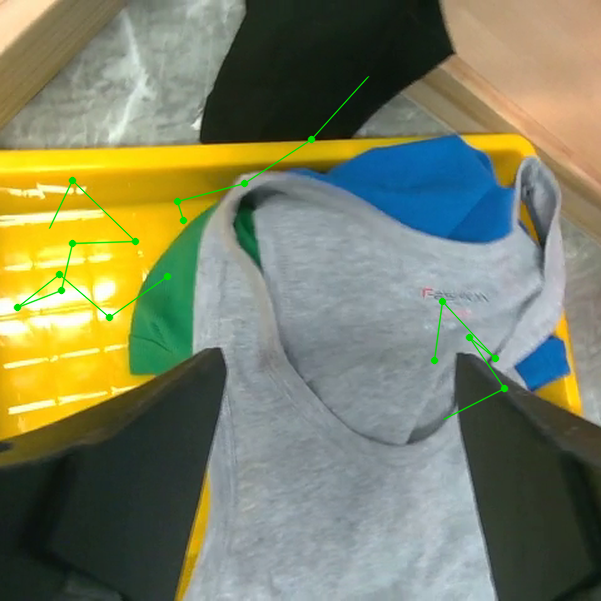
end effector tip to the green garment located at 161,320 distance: 15 centimeters
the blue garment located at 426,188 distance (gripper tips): 15 centimeters
